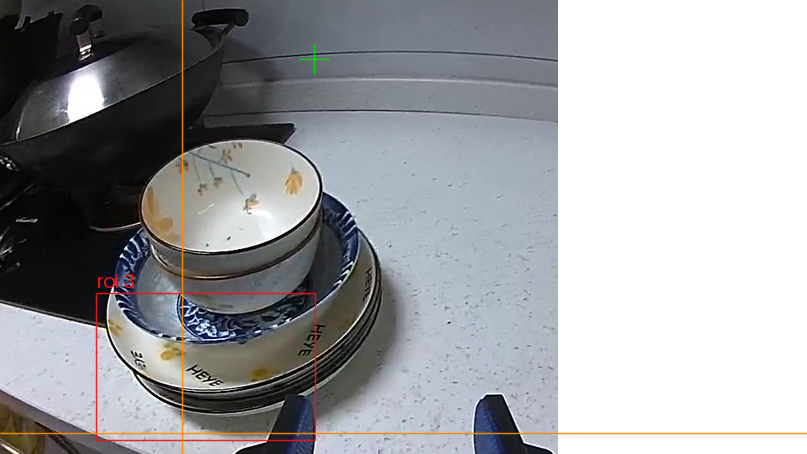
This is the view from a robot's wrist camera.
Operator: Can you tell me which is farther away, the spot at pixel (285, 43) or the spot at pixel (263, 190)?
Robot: the spot at pixel (285, 43)
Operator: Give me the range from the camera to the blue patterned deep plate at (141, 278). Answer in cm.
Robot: around 32.8 centimetres
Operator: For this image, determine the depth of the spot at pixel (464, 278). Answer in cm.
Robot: around 35.4 centimetres
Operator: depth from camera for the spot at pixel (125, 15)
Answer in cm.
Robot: around 75.8 centimetres
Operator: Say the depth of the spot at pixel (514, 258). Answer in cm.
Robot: around 36.1 centimetres
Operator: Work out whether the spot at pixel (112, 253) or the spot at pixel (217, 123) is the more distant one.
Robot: the spot at pixel (217, 123)
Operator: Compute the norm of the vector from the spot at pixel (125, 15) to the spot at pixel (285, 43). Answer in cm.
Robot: around 32.0 centimetres
